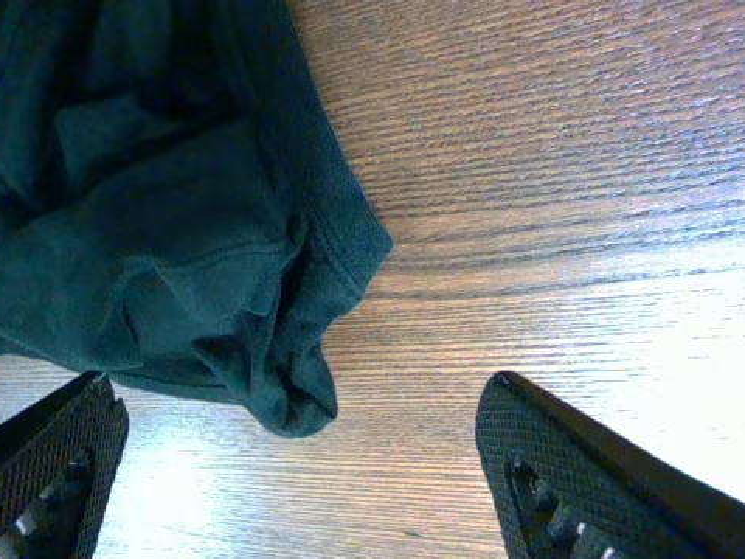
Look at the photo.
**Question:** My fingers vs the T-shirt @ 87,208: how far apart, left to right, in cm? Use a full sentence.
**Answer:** Taken left-right from the claw, the T-shirt @ 87,208 is located 8.0 cm to the left.

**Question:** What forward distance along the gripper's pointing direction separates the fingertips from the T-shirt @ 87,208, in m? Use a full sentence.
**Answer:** The remaining forward travel before the fingers are even with the T-shirt @ 87,208 is 0.111 m.

